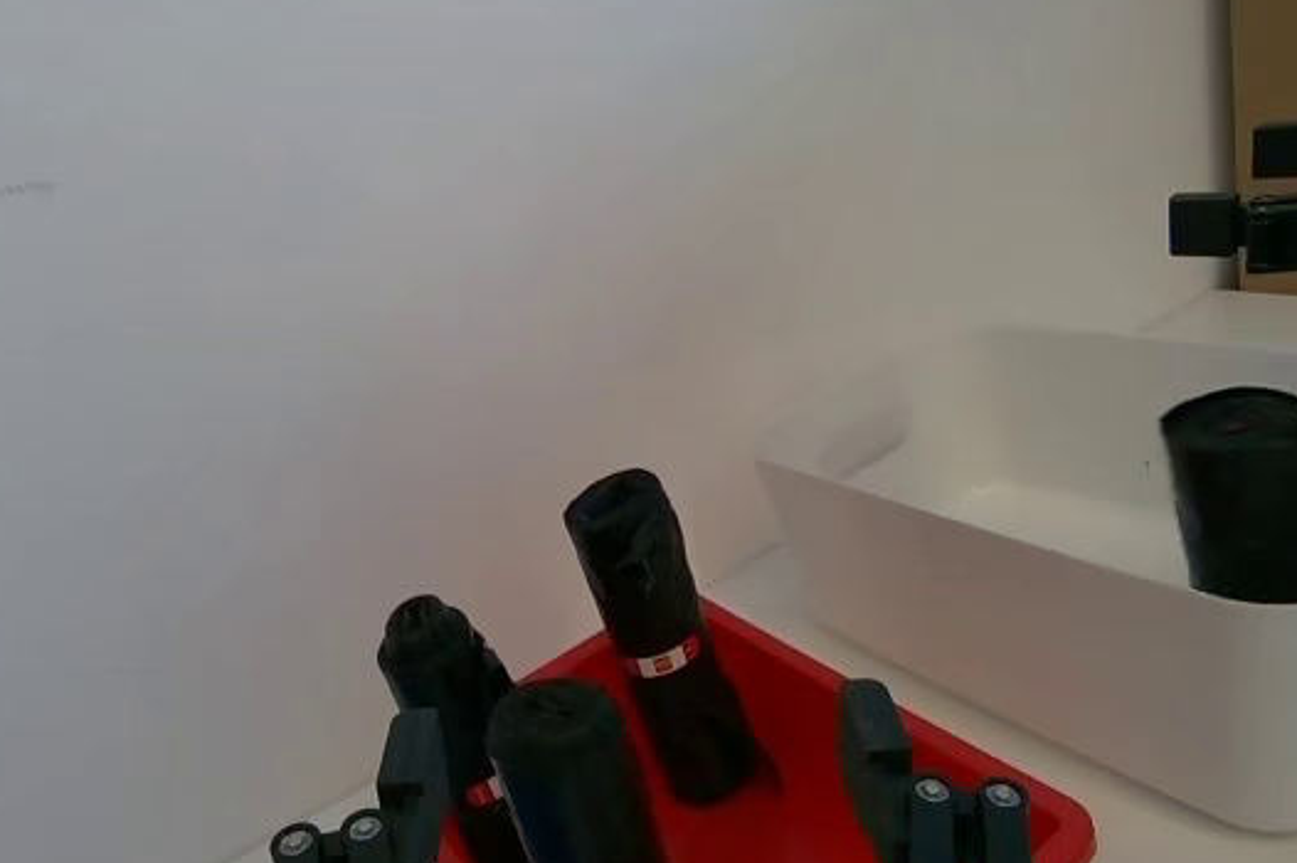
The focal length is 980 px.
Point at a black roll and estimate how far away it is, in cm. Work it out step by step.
Pixel: (622, 521)
Edge pixels: (620, 654), (703, 622)
Span in the image = √((703 − 620)² + (654 − 622)²) = 89 px
True span ≈ 3.8 cm
Depth = focal length × true span ÷ span in the image = 980 × 3.8 ÷ 89 = 41.8 cm
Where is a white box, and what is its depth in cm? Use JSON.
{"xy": [972, 501], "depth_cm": 61.8}
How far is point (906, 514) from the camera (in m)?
0.431
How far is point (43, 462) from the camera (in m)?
0.432
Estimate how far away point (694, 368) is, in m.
0.598
